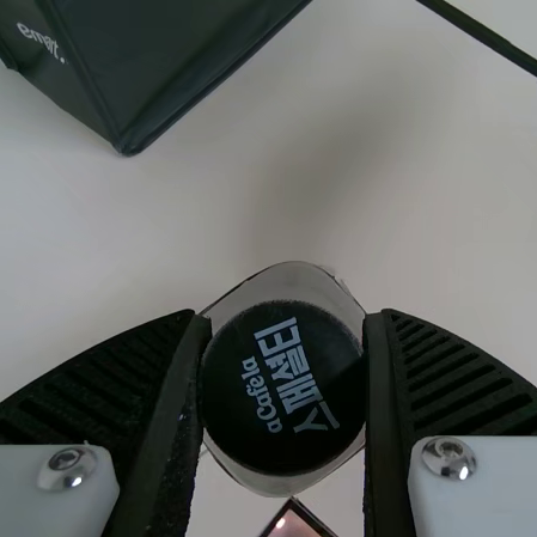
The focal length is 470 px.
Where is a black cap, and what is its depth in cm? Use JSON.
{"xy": [281, 371], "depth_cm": 10.6}
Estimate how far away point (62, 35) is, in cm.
25.2
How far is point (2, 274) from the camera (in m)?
0.301
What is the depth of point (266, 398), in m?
0.107
